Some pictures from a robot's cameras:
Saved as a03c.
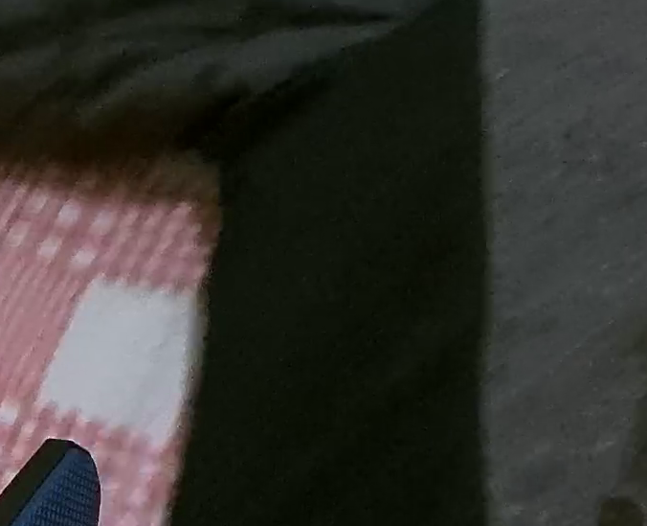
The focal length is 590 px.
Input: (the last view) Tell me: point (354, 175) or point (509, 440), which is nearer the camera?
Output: point (509, 440)
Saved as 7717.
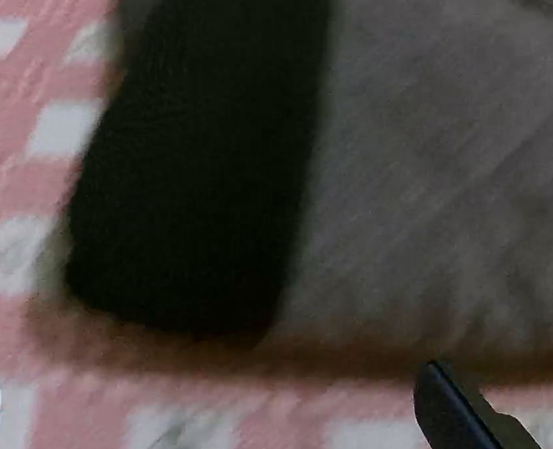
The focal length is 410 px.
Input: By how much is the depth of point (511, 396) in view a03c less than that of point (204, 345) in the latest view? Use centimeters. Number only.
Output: 3.9
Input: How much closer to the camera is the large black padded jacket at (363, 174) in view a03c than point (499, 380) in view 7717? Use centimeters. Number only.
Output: 2.5
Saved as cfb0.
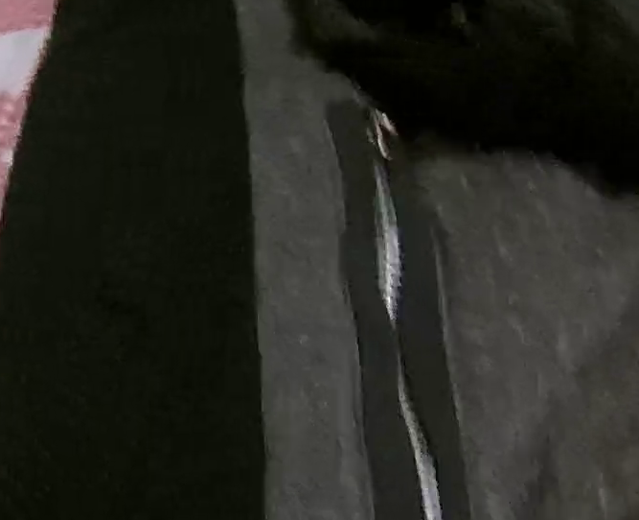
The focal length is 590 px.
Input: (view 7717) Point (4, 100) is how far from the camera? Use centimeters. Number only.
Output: 18.3
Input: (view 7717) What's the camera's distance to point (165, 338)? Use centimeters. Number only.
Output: 15.2
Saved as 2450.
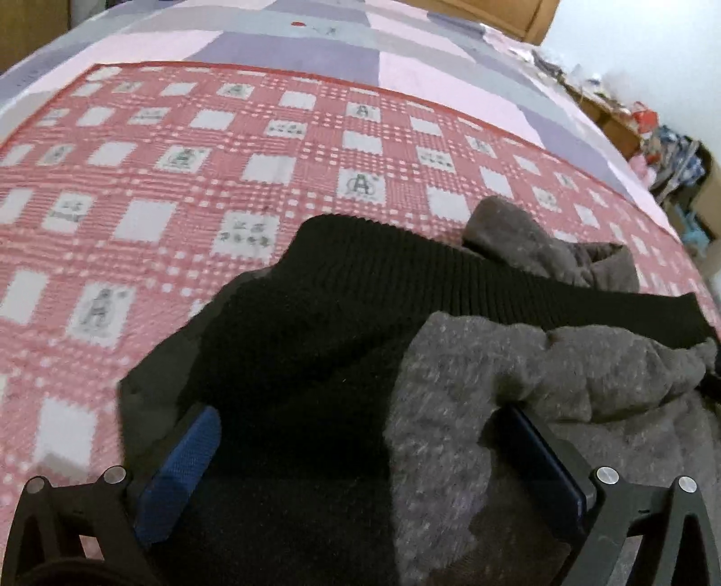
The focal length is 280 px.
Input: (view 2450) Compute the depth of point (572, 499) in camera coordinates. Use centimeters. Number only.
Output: 4.7
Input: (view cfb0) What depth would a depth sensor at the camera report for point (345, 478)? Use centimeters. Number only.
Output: 10.2
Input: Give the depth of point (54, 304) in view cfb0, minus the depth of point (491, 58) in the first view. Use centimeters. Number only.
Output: -2.3
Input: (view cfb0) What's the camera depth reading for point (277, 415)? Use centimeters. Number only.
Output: 10.8
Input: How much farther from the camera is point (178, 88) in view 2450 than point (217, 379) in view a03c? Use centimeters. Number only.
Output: 7.8
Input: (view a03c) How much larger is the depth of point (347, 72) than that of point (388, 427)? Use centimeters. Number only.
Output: 3.2
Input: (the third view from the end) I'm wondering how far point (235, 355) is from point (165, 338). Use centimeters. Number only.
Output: 2.7
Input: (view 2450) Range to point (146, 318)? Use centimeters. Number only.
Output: 11.7
